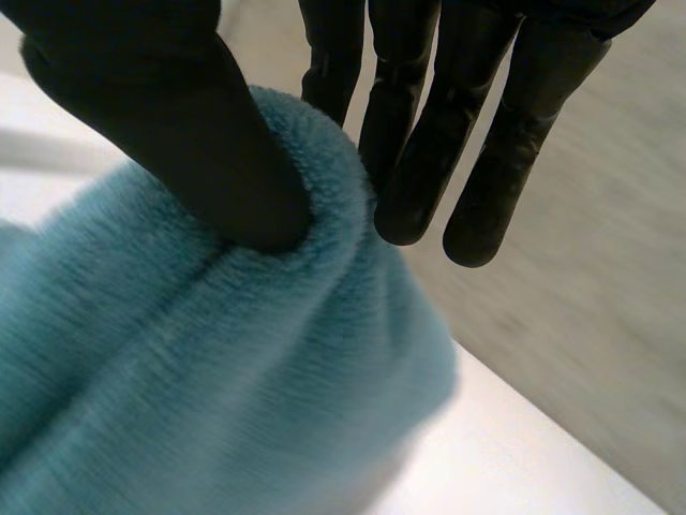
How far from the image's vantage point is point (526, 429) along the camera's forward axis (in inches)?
19.94

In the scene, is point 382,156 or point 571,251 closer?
point 382,156

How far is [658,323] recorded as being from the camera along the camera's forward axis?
0.512m

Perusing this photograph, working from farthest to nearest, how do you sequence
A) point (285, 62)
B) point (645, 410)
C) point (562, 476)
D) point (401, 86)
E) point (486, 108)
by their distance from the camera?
point (285, 62), point (486, 108), point (645, 410), point (562, 476), point (401, 86)

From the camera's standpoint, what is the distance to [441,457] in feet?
1.211

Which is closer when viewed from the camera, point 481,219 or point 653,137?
point 481,219

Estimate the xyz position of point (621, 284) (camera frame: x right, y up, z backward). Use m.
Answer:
(0.358, -0.039, -0.531)

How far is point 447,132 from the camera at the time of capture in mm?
133

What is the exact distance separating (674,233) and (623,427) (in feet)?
0.826

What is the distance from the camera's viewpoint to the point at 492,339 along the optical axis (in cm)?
61.4

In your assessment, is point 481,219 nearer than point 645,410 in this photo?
Yes

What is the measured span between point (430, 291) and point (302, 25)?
1.748 ft

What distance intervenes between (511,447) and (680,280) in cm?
28.9

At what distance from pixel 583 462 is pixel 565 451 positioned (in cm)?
2.7

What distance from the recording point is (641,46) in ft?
1.686

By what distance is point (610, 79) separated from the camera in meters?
0.531

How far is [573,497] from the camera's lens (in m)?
0.426

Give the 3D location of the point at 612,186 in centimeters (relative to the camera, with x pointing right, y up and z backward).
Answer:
(34.8, 8.7, -53.3)

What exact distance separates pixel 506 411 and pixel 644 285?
0.232 meters

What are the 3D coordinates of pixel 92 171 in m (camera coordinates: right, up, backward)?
(-0.304, 0.102, -0.517)

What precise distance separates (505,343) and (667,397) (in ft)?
0.632

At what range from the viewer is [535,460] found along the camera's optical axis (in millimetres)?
452

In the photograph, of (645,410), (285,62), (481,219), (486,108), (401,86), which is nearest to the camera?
(481,219)
